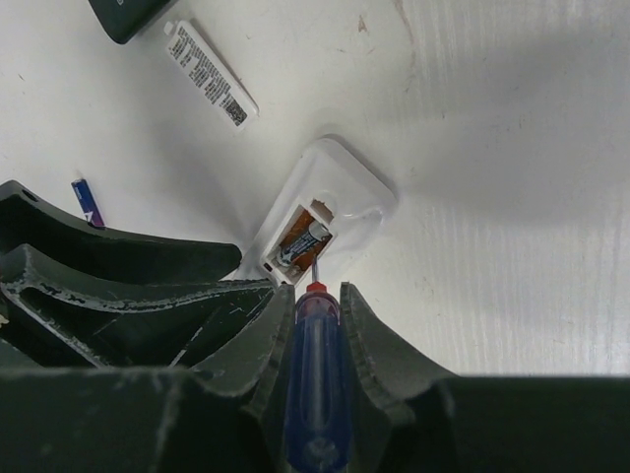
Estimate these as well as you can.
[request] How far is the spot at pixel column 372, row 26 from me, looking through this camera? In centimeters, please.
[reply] Close to 16.1 cm.
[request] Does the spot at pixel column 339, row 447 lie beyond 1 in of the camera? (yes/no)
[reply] Yes
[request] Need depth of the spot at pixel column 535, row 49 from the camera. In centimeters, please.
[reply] Estimated at 13.4 cm.
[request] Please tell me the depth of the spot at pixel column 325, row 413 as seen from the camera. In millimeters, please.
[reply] It's roughly 88 mm from the lens.
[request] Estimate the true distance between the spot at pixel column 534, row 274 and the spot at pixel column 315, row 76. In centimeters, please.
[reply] I get 12.3 cm.
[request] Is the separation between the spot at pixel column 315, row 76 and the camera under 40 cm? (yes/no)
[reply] Yes
